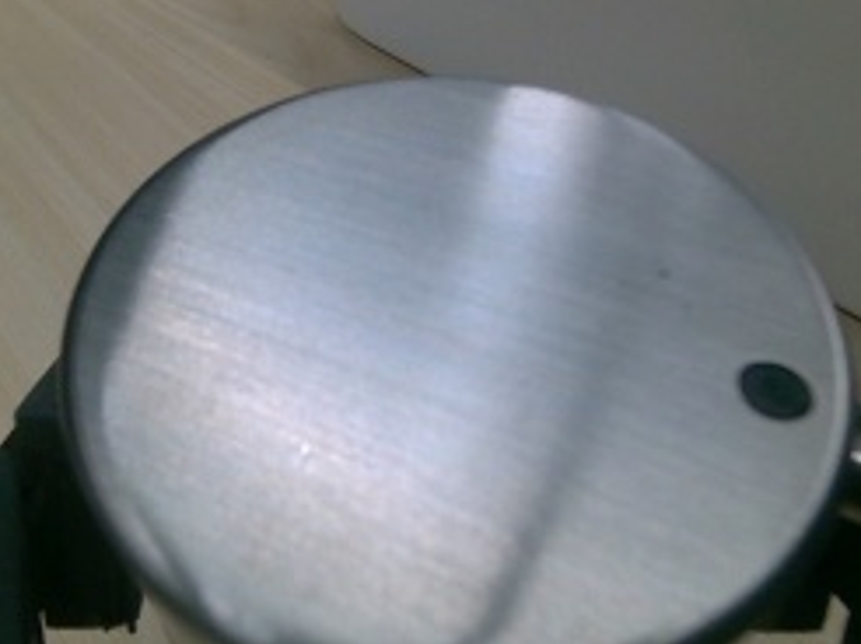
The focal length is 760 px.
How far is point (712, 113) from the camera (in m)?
0.18
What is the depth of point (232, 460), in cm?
6.3
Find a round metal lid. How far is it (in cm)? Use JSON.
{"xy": [456, 383], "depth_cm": 6.8}
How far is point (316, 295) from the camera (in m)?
0.07
